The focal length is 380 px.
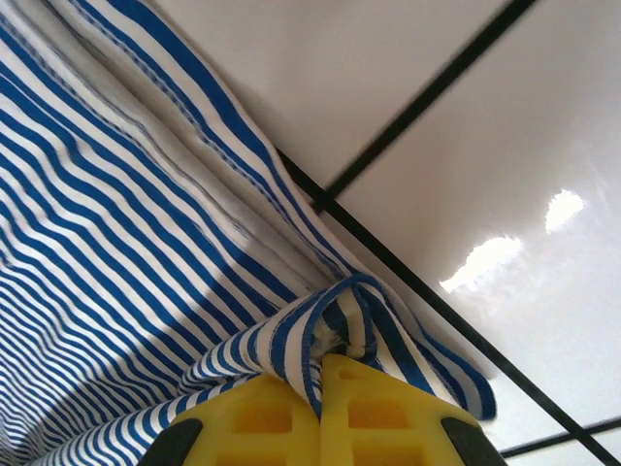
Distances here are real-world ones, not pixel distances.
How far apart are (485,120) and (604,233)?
0.036 meters

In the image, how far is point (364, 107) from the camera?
0.272ft

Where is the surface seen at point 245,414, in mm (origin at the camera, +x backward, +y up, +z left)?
(-70, -33, 12)

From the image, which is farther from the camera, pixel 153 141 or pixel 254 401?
pixel 153 141

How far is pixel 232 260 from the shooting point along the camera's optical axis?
0.109 meters

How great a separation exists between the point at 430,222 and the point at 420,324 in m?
0.031

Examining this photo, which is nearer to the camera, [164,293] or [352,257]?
[352,257]

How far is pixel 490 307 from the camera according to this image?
0.098 metres

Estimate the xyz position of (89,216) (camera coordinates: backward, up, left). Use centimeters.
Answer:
(-12.3, 0.6, 7.1)

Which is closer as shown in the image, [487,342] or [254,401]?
[254,401]

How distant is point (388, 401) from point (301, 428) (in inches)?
0.72

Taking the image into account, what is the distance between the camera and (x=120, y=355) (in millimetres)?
152

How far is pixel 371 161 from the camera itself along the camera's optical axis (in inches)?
3.48

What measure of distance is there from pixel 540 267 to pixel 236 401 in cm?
7.3

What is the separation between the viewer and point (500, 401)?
0.112 m

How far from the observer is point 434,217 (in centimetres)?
9.0

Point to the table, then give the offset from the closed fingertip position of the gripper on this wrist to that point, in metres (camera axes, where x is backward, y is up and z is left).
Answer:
(467,145), offset (0.013, 0.054, -0.031)

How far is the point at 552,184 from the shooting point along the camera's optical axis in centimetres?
7.9
